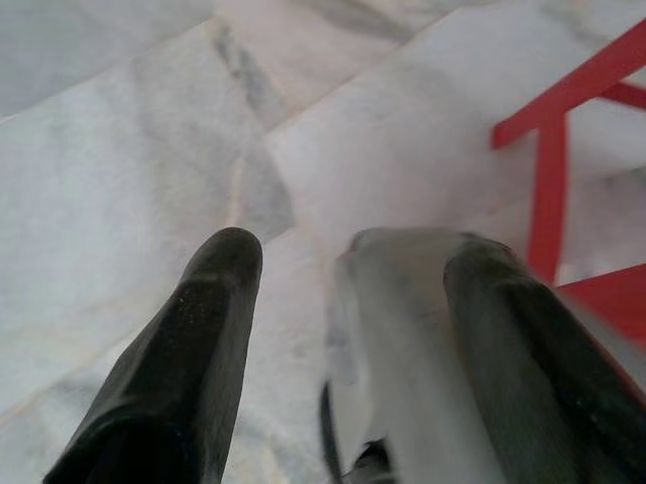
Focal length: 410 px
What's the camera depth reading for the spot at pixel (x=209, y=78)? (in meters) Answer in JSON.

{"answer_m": 0.554}

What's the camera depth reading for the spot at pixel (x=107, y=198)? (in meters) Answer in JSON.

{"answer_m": 0.506}

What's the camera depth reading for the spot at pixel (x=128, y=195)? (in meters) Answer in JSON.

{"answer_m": 0.509}

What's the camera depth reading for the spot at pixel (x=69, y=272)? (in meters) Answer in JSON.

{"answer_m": 0.481}

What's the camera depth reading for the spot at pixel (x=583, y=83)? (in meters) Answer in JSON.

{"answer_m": 0.412}

